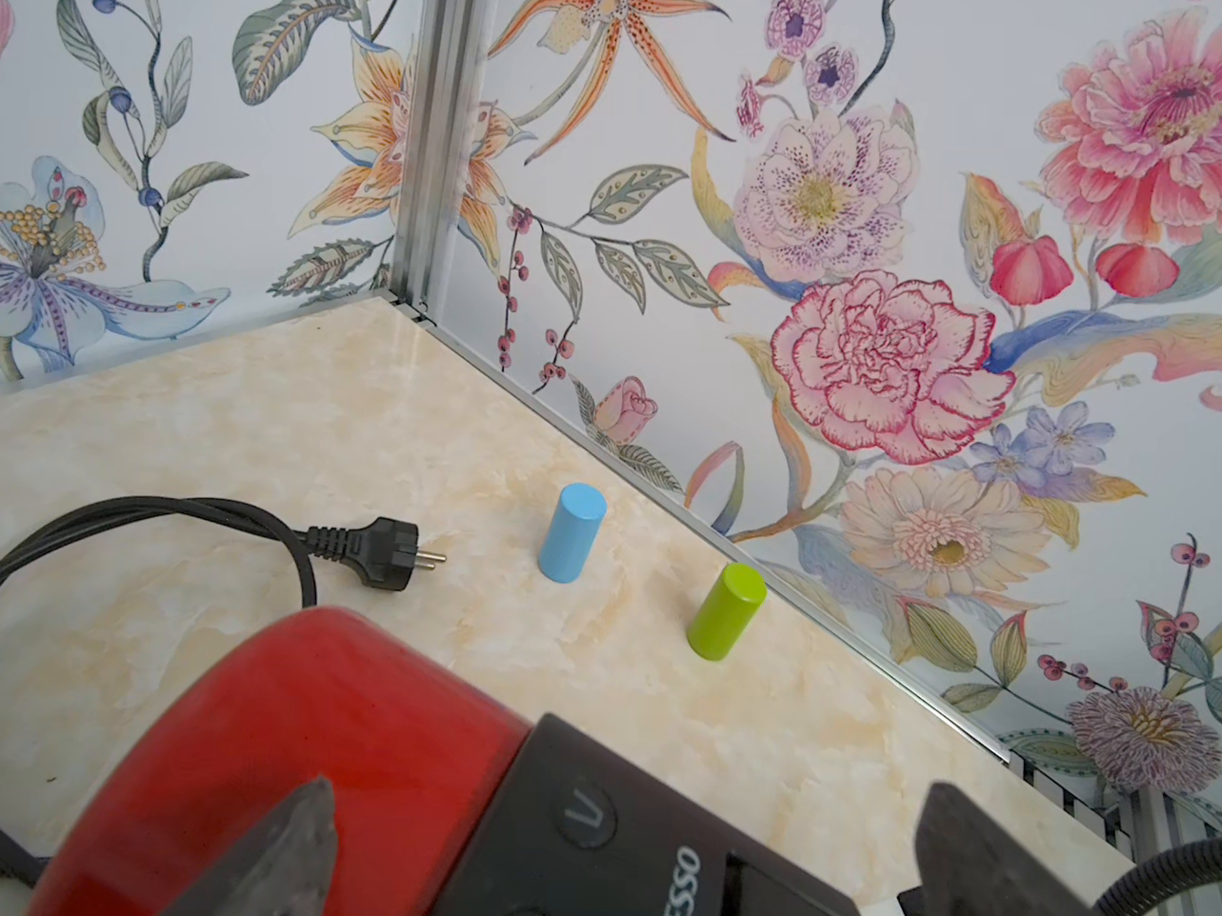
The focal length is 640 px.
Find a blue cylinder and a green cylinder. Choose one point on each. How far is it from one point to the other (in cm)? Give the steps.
Blue cylinder: pixel (573, 534), depth ≈ 39.0 cm
Green cylinder: pixel (726, 610), depth ≈ 39.1 cm
Offset across the image ≈ 10.3 cm
Depth offset = 39.1 - 39.0 = 0.1 cm
Straight-line distance = √(offset across the image² + depth offset²) = √(10.3² + 0.1²) = 10.3 cm
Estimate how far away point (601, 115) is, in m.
0.498
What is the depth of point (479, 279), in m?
0.617
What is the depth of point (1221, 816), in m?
0.453
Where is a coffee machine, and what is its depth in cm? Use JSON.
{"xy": [316, 744], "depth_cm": 10.9}
